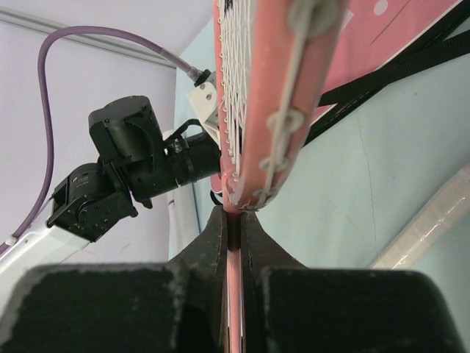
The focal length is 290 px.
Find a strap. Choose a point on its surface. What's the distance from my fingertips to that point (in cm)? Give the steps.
Where the fingertips would meet: pixel (235, 211), depth ≈ 14.9 cm
Strap: pixel (454, 47), depth ≈ 25.2 cm
Forward = object depth - fingertip depth = 25.2 - 14.9 = 10.3 cm
Right of the fingertips ≈ 19.3 cm
Down from the fingertips ≈ -13.3 cm
Straight-line distance = sqrt(forward^2 + right^2 + down^2) = sqrt(10.3^2 + 19.3^2 + (-13.3)^2) = 25.6 cm
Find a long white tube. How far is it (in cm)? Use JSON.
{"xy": [446, 207], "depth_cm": 23.6}
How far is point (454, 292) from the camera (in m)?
0.243
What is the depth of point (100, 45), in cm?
84.7
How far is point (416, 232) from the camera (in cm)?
25.3
